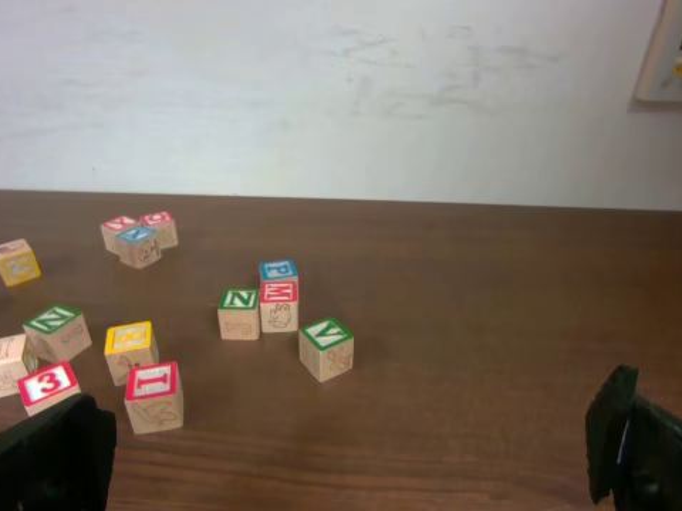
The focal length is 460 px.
The camera is separated from point (566, 39) by 52 centimetres.
The segment joining point (496, 217) and point (638, 406) has a length of 53 centimetres.
Of the two, point (638, 406) and point (66, 41), the one nearest the camera is point (638, 406).
The scene depth at point (436, 251) is 51 centimetres.
In camera coordinates, point (46, 114) has a depth of 58 centimetres.
The picture puts point (148, 410) at a depth of 28 centimetres.
